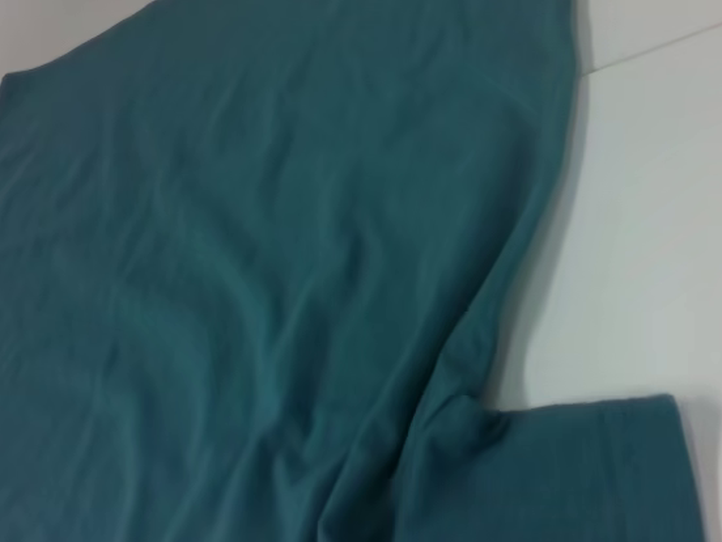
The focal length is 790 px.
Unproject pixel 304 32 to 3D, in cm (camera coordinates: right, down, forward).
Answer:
(-3.6, -15.1, 50.8)

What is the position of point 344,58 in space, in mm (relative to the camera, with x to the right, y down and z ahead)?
(-9, -122, 462)

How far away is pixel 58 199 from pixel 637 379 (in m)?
0.44

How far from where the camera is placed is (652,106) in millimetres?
310

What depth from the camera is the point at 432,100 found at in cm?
39.1

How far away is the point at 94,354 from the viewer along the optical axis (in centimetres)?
41.7

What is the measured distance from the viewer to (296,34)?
0.51 m

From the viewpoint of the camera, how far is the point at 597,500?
223mm

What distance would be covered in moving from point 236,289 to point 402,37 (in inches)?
6.74

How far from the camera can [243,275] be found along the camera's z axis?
1.270 ft

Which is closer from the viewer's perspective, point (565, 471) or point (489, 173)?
point (565, 471)

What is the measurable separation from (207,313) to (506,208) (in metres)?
0.16

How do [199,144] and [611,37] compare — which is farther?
[199,144]

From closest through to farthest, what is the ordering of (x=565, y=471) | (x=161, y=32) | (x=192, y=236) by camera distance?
(x=565, y=471), (x=192, y=236), (x=161, y=32)

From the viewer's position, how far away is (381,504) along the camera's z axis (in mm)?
263

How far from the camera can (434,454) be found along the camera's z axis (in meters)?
0.26

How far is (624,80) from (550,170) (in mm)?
51

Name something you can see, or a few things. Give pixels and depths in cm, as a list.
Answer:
- shirt (217, 301): 38.6 cm
